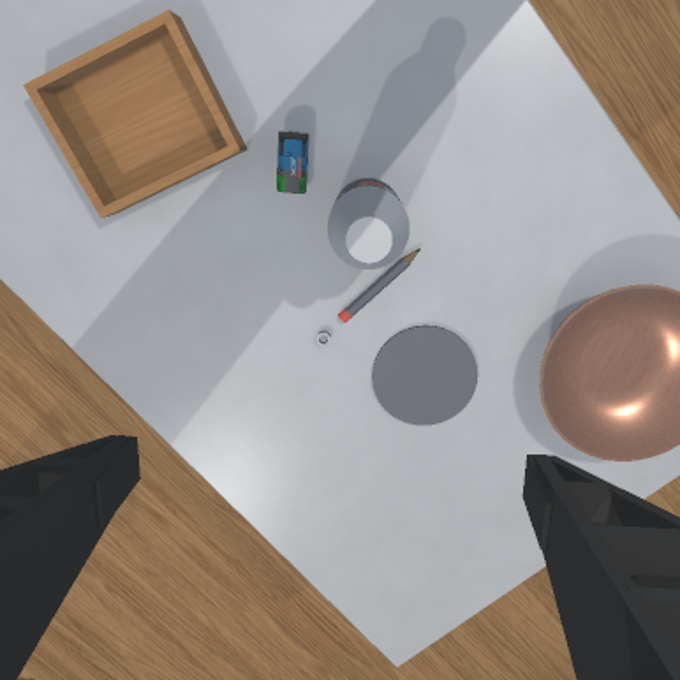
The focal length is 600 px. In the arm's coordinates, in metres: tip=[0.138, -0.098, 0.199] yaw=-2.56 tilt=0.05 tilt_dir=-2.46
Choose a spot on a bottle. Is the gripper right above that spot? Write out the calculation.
Bottle: at (369, 228)
Spot straight below the gripper: (354, 231)
Offset right in the image ~ 0.010 m
Offset up in the image ~ 0.003 m
Image right, in the arm's axes = (cos(yaw), sin(yaw)) = (cos(-2.56), sin(-2.56)) = (-0.836, -0.549)
Image up, in the arm's axes = (-sin(yaw), cos(yaw)) = (0.549, -0.836)
Move = offset right * image right + offset up * image up = 0.010 * (-0.836, -0.549) + 0.003 * (0.549, -0.836) = (-0.007, -0.008) m
Target = tip + move = (0.138, -0.098) + (-0.007, -0.008) = (0.131, -0.106) m
Length of the move = sqrt((-0.007)**2 + (-0.008)**2) = 0.011 m
Lined up (within 0.02 m)? 0.011 < 0.02, so yes
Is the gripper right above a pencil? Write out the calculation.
Pencil: at (377, 286)
Spot straight below the gripper: (354, 231)
Offset right in the image ~ 0.021 m
Offset up in the image ~ -0.071 m
Image right, in the arm's axes = (cos(yaw), sin(yaw)) = (cos(-2.56), sin(-2.56)) = (-0.836, -0.549)
Image up, in the arm's axes = (-sin(yaw), cos(yaw)) = (0.549, -0.836)
Move = offset right * image right + offset up * image up = 0.021 * (-0.836, -0.549) + (-0.071) * (0.549, -0.836) = (-0.057, 0.048) m
Target = tip + move = (0.138, -0.098) + (-0.057, 0.048) = (0.081, -0.050) m
Length of the move = sqrt((-0.057)**2 + 0.048**2) = 0.075 m
Lined up (within 0.02 m)? 0.075 >= 0.02, so no
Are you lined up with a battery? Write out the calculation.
Battery: at (293, 162)
Spot straight below the gripper: (354, 231)
Offset right in the image ~ -0.053 m
Offset up in the image ~ 0.036 m
Image right, in the arm's axes = (cos(yaw), sin(yaw)) = (cos(-2.56), sin(-2.56)) = (-0.836, -0.549)
Image up, in the arm's axes = (-sin(yaw), cos(yaw)) = (0.549, -0.836)
Move = offset right * image right + offset up * image up = -0.053 * (-0.836, -0.549) + 0.036 * (0.549, -0.836) = (0.064, -0.001) m
Target = tip + move = (0.138, -0.098) + (0.064, -0.001) = (0.202, -0.099) m
Length of the move = sqrt(0.064**2 + (-0.001)**2) = 0.064 m
Lined up (within 0.02 m)? 0.064 >= 0.02, so no
